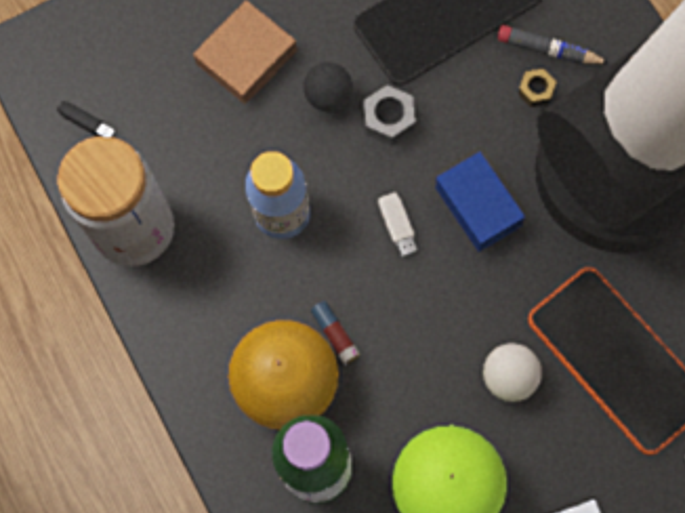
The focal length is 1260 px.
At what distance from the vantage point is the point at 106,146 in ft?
2.935

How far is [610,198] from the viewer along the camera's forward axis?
88.8cm

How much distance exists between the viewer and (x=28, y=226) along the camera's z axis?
201.2cm

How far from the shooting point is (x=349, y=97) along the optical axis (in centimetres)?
100.8

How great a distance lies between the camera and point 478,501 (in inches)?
34.01

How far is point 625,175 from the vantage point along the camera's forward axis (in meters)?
0.861

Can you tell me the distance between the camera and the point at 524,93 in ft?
3.320

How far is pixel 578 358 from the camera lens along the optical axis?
95.2cm

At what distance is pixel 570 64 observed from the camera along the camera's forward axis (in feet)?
3.383
